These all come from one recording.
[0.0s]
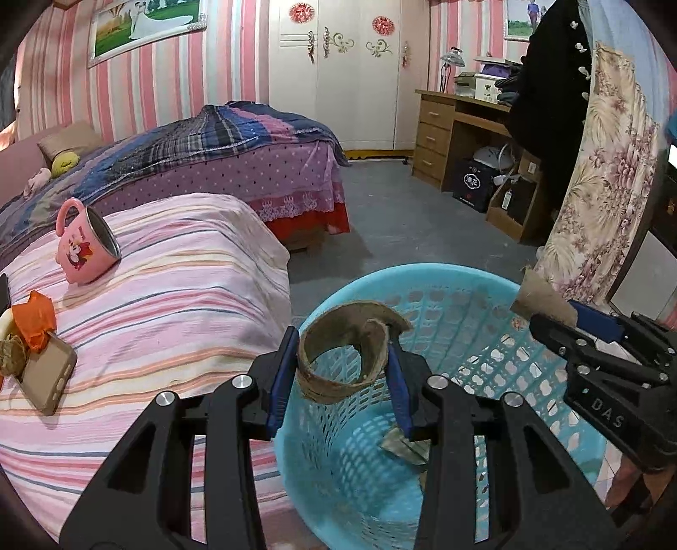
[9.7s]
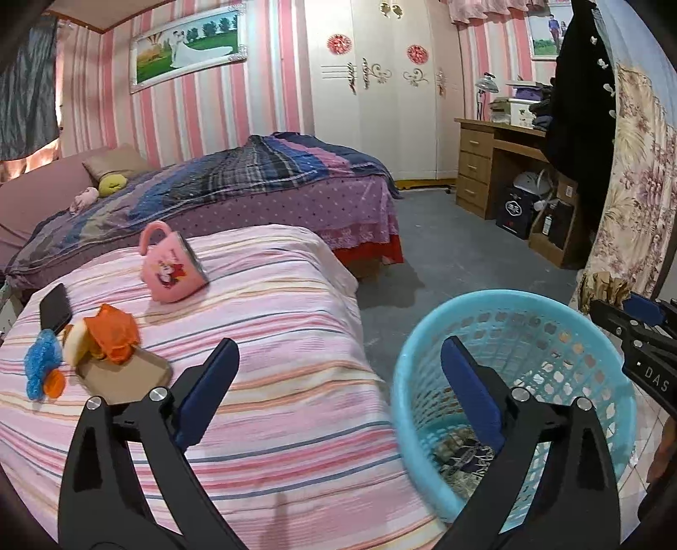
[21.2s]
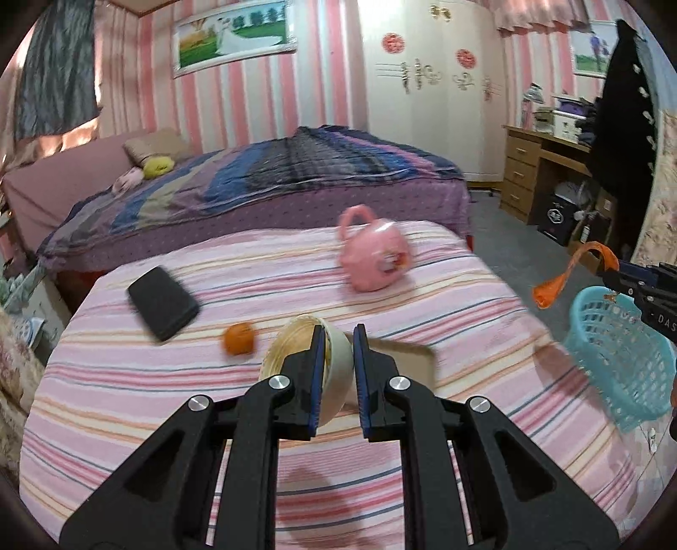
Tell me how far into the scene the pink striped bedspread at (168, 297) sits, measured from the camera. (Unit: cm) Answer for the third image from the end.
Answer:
19 centimetres.
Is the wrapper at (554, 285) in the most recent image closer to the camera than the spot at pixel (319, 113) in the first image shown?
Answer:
Yes.
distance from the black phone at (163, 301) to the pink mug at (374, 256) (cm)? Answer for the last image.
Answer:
29 centimetres.
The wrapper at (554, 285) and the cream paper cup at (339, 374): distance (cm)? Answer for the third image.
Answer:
20 centimetres.
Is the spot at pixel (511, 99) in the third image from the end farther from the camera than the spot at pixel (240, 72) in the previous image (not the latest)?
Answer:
No.
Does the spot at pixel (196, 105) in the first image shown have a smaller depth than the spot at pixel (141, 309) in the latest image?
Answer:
No.
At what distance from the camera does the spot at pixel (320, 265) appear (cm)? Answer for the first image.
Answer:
105 centimetres.
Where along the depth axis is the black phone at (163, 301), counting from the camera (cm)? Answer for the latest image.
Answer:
30 centimetres.
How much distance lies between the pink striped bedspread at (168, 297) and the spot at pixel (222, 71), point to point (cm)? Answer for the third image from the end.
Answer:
274 centimetres.
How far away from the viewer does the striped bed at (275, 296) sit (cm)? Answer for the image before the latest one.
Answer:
27 centimetres.
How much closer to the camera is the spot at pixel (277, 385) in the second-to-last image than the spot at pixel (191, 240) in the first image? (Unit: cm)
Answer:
7 centimetres.
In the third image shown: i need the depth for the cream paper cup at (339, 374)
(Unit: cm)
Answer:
11 centimetres.
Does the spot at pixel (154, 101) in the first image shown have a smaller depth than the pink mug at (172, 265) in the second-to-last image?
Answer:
No.
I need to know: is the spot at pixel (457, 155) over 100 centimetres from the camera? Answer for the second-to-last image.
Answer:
Yes.
